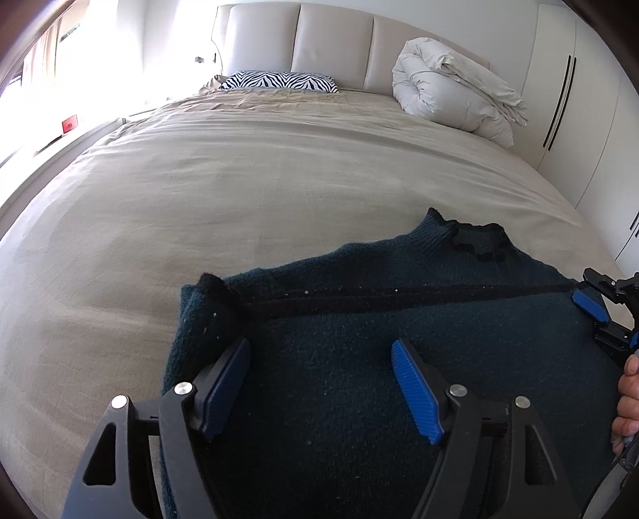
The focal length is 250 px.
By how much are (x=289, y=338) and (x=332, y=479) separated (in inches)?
2.55

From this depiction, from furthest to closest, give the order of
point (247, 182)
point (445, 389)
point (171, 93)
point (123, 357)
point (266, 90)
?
point (171, 93) > point (266, 90) > point (247, 182) > point (123, 357) > point (445, 389)

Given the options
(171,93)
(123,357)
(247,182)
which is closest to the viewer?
(123,357)

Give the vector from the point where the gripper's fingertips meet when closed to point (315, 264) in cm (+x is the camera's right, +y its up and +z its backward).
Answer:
(-0.2, 4.2, -1.0)

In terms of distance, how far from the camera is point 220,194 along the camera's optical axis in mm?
202

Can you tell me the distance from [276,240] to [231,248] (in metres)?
0.03

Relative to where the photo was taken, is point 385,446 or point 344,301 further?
point 344,301

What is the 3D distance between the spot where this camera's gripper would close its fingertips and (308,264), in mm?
43

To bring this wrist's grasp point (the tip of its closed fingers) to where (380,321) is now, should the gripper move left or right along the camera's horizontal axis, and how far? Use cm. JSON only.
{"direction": "right", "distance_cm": 3.1}

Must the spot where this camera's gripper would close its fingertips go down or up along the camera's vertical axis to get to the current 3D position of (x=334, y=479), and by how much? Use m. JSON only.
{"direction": "down", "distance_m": 0.039}

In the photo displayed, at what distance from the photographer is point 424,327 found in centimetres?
12.0

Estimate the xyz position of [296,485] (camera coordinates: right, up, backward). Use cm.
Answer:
(-0.8, -7.5, -6.4)

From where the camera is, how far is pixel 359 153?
0.32 metres

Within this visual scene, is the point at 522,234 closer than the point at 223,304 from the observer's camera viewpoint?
No

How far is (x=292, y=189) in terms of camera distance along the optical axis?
22.0cm

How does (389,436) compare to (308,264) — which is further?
(308,264)

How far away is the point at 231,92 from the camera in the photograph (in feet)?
2.57

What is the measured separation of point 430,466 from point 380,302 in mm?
86

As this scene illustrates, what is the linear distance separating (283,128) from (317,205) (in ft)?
0.87

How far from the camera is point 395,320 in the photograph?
0.12 metres

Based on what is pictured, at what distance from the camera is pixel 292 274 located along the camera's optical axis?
0.13 m

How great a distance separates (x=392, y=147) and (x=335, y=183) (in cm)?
22.6

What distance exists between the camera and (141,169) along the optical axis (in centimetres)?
23.9

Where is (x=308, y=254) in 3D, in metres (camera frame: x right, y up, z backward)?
(-0.006, 0.015, -0.165)

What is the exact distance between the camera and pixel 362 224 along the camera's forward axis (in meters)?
0.20

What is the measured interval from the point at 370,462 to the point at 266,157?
0.994 feet

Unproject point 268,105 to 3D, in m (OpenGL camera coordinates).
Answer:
(-0.142, 0.485, -0.566)
